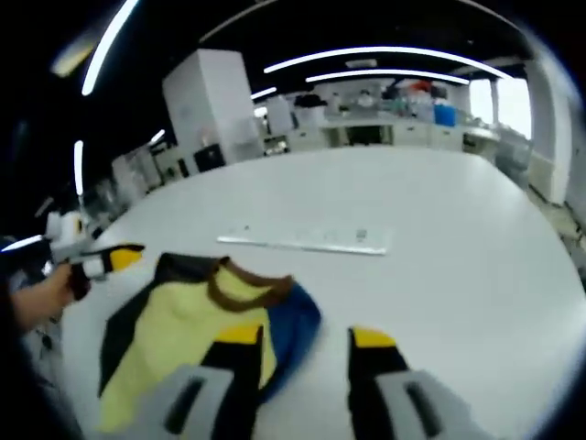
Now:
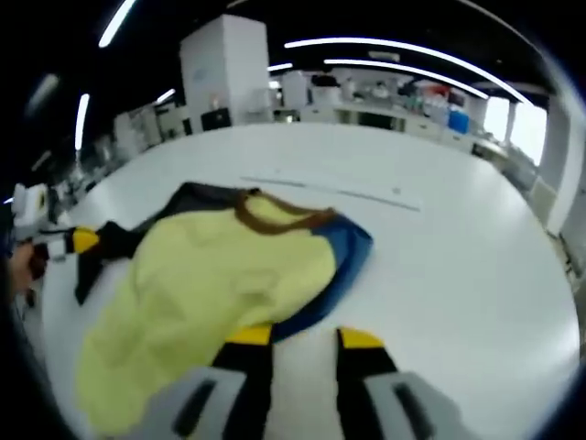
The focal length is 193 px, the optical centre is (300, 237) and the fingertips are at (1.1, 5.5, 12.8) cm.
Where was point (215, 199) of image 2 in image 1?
[191, 271]
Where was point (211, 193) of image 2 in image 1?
[187, 265]
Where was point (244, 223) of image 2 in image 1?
[214, 299]
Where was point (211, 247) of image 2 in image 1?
[189, 324]
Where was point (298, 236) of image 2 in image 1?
[257, 316]
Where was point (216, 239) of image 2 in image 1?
[193, 317]
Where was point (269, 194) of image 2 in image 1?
[237, 265]
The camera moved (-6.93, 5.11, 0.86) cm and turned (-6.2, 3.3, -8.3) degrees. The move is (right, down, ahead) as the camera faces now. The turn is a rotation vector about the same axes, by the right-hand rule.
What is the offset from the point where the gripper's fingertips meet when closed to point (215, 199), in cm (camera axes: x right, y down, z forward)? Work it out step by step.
Match in image 1: (191, 271)
Lens distortion: too large to triangulate
Depth ≈ 24.5 cm
Right of the camera ≈ -11.8 cm
Down from the camera ≈ -5.3 cm
From the fingertips = (right, down, depth) - fingertips = (-11.8, -5.3, 24.5) - (1.1, 5.5, 12.8) = (-12.9, -10.8, 11.7) cm
Between the fingers? no
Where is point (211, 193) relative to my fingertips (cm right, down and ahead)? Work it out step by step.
Match in image 1: (187, 265)
Lens distortion: too large to triangulate
Depth ≈ 24.9 cm
Right of the camera ≈ -12.7 cm
Down from the camera ≈ -6.2 cm
From the fingertips = (right, down, depth) - fingertips = (-12.7, -6.2, 24.9) - (1.1, 5.5, 12.8) = (-13.8, -11.7, 12.1) cm
Between the fingers? no
